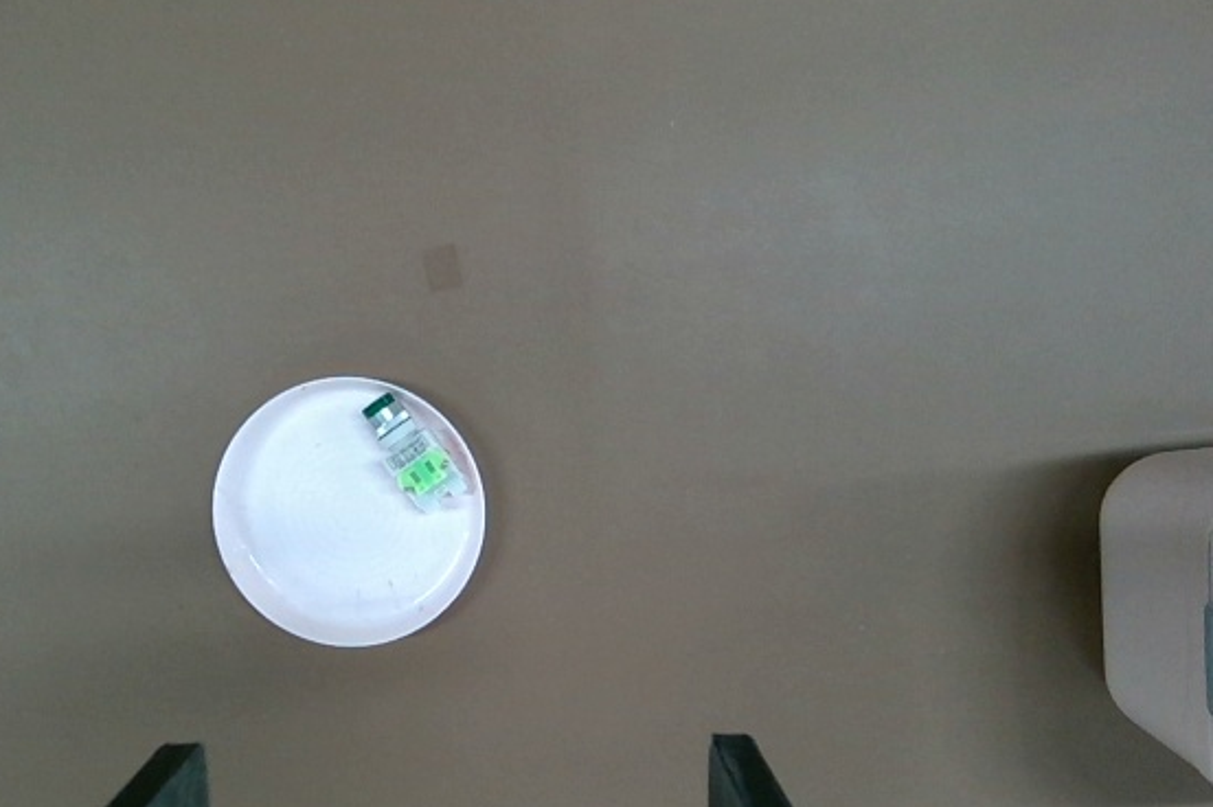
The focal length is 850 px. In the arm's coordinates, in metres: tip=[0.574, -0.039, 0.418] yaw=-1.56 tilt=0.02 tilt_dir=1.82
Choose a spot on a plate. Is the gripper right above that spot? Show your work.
Plate: at (327, 551)
Going straight down, the gripper lands at: (514, 468)
Gap right in the picture ≈ -0.131 m
Gap up in the picture ≈ -0.056 m
Picture right, in the arm's axes = (cos(yaw), sin(yaw)) = (cos(-1.56), sin(-1.56)) = (0.011, -1.000)
Picture up, in the arm's axes = (-sin(yaw), cos(yaw)) = (1.000, 0.011)
Move = gap right * picture right + gap up * picture up = -0.131 * (0.011, -1.000) + (-0.056) * (1.000, 0.011) = (-0.057, 0.130) m
Target = tip + move = (0.574, -0.039) + (-0.057, 0.130) = (0.517, 0.091) m
Distance to move = sqrt((-0.057)^2 + 0.130^2) = 0.142 m
Lined up (within 0.02 m)? 0.142 >= 0.02, so no
